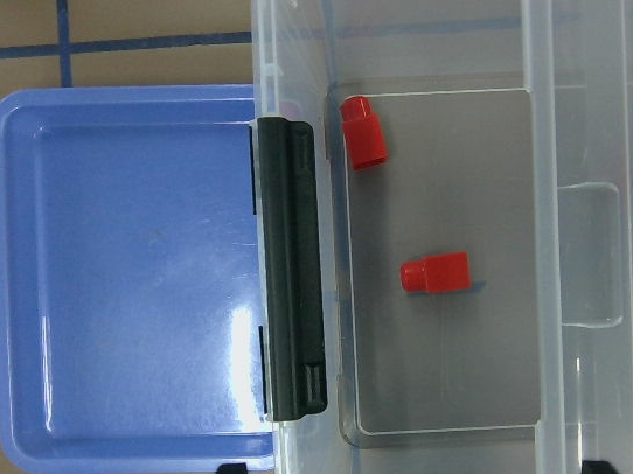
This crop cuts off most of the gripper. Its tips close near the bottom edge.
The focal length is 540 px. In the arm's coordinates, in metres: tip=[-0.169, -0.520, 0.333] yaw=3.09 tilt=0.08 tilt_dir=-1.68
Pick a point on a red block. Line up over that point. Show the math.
Red block: at (436, 273)
Where the gripper would land: (388, 328)
Offset right in the image: about 0.040 m
Offset up in the image: about 0.050 m
Image right, in the arm's axes = (cos(yaw), sin(yaw)) = (cos(3.09), sin(3.09)) = (-0.999, 0.052)
Image up, in the arm's axes = (-sin(yaw), cos(yaw)) = (-0.052, -0.999)
Move = offset right * image right + offset up * image up = 0.040 * (-0.999, 0.052) + 0.050 * (-0.052, -0.999) = (-0.043, -0.048) m
New position = tip + move = (-0.169, -0.520) + (-0.043, -0.048) = (-0.212, -0.568) m
Length of the move = sqrt((-0.043)^2 + (-0.048)^2) = 0.064 m
Lined up before the move (within 0.02 m)? 0.064 >= 0.02, so no
